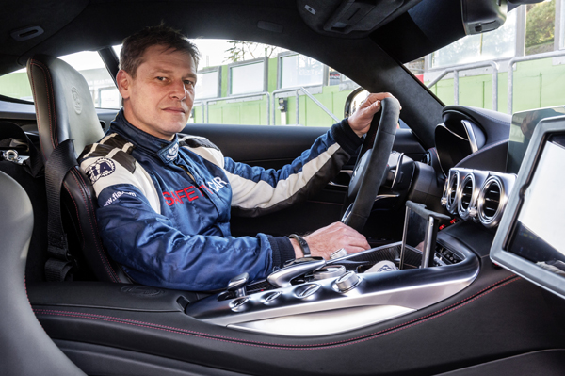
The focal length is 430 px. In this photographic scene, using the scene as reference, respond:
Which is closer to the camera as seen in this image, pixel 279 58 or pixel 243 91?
pixel 279 58

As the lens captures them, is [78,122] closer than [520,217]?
No

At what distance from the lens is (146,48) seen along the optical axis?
1333mm

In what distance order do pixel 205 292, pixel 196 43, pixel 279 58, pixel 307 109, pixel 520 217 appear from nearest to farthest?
pixel 520 217 < pixel 205 292 < pixel 196 43 < pixel 279 58 < pixel 307 109

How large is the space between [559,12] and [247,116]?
3.32 m

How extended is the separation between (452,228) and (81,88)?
43.1 inches

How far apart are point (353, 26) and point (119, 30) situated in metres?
0.80

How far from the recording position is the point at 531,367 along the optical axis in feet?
2.46

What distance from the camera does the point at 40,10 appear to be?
1235mm

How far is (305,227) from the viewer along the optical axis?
1855mm

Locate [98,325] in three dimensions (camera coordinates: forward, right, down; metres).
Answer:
(0.82, -0.35, 0.26)

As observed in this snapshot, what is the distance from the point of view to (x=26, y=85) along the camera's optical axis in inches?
50.6

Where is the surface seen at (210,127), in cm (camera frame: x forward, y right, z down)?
(212, -35, -29)

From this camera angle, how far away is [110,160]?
3.61 feet

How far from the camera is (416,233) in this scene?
1.11 metres

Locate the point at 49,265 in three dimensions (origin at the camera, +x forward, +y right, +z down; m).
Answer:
(1.01, -0.54, 0.18)

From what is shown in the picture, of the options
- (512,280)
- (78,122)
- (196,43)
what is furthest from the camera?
(196,43)

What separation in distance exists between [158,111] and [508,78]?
10.2 feet

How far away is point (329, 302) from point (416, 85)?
1.06 meters

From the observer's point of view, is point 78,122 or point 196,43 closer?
point 78,122

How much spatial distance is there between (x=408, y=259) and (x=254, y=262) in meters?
0.36

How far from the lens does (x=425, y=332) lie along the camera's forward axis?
0.77 m

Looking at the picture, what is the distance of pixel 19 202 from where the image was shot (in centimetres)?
74
